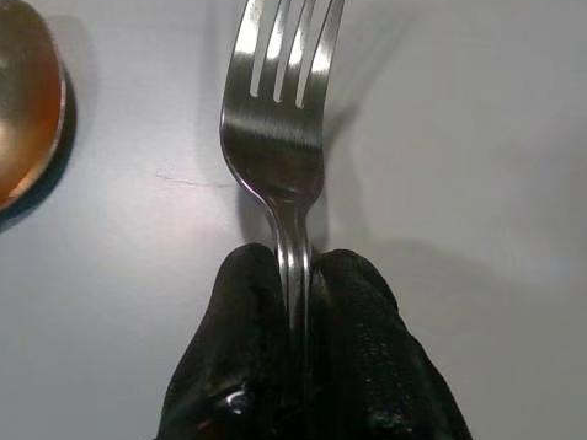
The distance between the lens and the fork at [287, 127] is 11.1 cm.
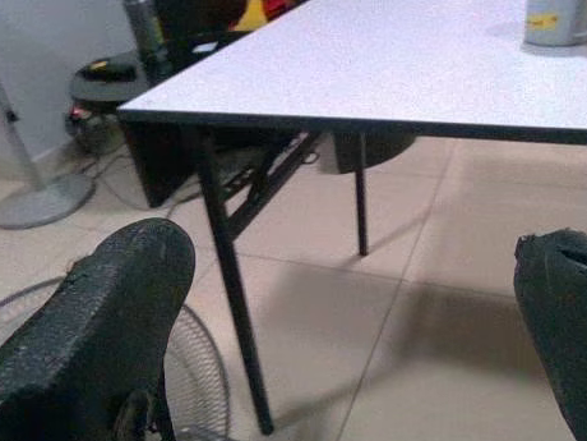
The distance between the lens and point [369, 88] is 55.7 cm.
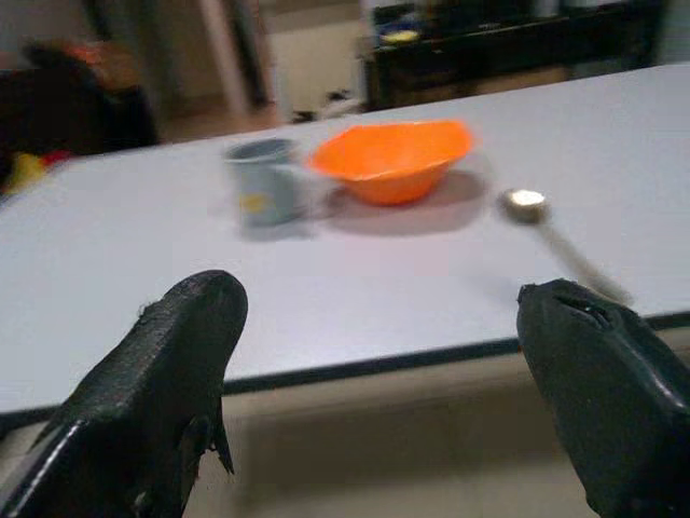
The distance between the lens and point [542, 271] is 35.4 cm.
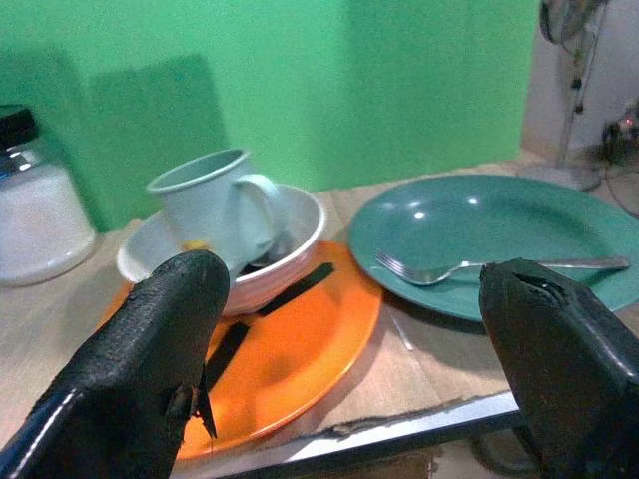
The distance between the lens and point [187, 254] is 9.1 cm.
